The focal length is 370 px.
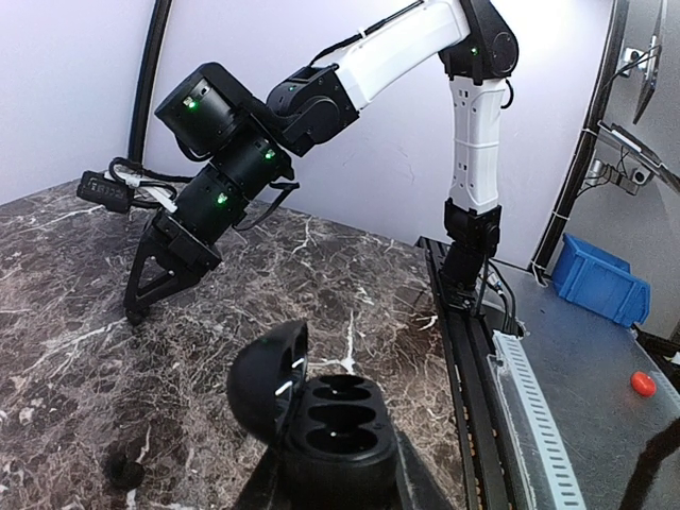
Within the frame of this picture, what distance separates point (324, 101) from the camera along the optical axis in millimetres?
297

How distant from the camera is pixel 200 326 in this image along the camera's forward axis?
0.34 metres

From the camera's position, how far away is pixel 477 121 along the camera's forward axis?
418mm

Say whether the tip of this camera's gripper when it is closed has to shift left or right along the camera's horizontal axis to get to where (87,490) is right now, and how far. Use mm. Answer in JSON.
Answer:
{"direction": "left", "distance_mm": 153}

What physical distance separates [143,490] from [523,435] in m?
0.33

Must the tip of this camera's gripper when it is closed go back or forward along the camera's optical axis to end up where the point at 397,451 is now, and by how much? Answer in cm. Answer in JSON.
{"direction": "back", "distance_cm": 2.1}

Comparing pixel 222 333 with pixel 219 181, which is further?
pixel 222 333

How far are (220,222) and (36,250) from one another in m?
0.28

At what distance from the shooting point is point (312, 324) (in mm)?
395

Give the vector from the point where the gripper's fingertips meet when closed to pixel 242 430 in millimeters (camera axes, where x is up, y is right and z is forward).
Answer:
(-75, -68, 152)

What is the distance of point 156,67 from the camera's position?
0.74m

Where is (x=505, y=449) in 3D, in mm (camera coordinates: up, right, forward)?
(-178, 160, 278)

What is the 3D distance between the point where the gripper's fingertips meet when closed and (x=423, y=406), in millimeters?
254

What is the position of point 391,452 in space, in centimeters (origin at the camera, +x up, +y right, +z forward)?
(-3.8, 1.2, 6.3)

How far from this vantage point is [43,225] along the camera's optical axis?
0.41 meters

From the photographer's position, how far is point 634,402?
0.37m

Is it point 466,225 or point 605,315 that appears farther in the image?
point 605,315

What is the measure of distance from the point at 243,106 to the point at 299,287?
0.24 meters

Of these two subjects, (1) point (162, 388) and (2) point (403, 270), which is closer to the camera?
(1) point (162, 388)

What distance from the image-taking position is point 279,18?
662 millimetres

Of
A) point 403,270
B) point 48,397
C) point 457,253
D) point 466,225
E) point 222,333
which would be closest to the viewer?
point 48,397

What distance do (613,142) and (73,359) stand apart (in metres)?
1.02

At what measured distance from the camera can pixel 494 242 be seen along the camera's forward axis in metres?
0.51

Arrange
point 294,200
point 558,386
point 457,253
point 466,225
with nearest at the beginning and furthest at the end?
point 558,386 < point 466,225 < point 457,253 < point 294,200

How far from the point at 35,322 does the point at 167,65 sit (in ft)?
2.33

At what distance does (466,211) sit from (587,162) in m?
0.41

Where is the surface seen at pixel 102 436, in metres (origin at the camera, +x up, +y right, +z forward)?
(-0.125, -0.159, 0.198)
